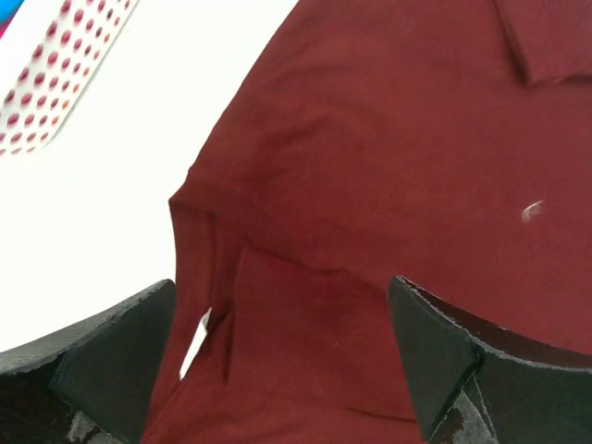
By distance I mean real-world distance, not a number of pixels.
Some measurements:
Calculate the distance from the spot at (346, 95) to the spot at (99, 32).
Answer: roughly 0.141 m
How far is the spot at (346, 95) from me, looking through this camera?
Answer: roughly 0.223 m
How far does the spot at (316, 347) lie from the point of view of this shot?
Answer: roughly 0.234 m
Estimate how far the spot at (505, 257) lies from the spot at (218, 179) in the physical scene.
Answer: roughly 0.190 m
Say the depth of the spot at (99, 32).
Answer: roughly 0.189 m
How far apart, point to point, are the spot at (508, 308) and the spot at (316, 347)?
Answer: roughly 0.129 m
